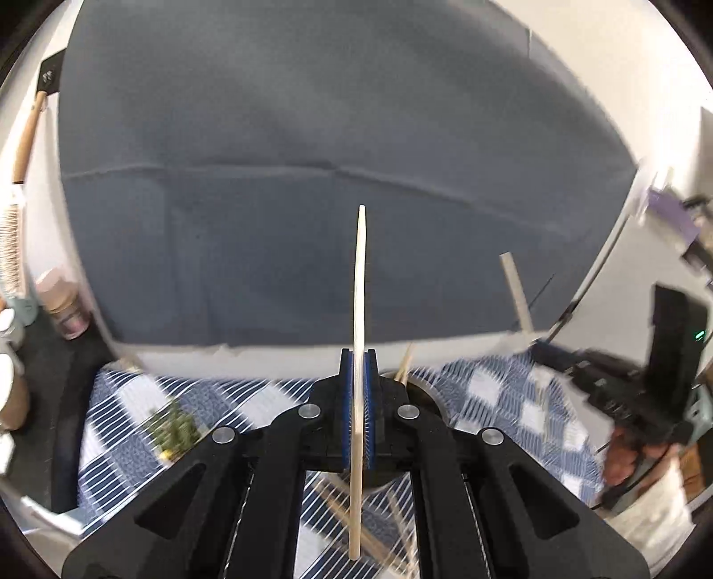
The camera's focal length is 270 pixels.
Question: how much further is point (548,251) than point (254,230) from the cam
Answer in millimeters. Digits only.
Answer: 173

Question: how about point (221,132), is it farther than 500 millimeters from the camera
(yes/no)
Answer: no

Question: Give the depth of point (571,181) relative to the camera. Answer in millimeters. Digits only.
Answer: 374

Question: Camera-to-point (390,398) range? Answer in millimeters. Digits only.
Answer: 86

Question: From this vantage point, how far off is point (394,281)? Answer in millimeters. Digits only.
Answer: 426

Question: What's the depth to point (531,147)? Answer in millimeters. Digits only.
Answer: 316

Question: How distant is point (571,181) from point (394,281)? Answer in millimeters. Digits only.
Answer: 407

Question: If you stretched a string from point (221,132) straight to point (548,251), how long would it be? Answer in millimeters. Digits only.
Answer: 619

